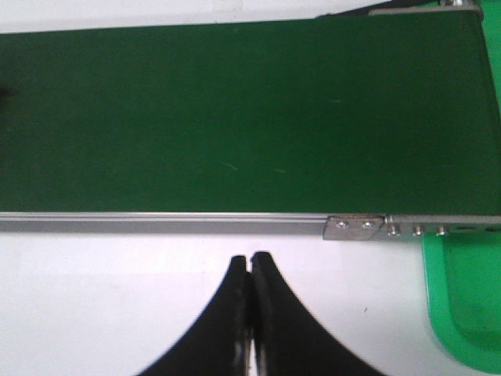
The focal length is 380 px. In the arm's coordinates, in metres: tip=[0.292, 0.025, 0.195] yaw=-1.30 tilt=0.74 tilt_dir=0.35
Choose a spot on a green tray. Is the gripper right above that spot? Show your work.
Green tray: pixel (465, 298)
Where the gripper would land: (272, 308)
Error right in the picture ≈ 0.137 m
Error up in the picture ≈ 0.008 m
Picture right, in the arm's axes = (cos(yaw), sin(yaw)) = (cos(-1.30), sin(-1.30)) = (0.267, -0.964)
Picture up, in the arm's axes = (-sin(yaw), cos(yaw)) = (0.964, 0.267)
Move = error right · picture right + error up · picture up = 0.137 · (0.267, -0.964) + 0.008 · (0.964, 0.267) = (0.044, -0.130) m
Goal = tip + move = (0.292, 0.025) + (0.044, -0.130) = (0.336, -0.105) m
Distance to move = √(0.044² + (-0.130)²) = 0.137 m
Lined up (within 0.02 m)? 0.137 ≥ 0.02, so no
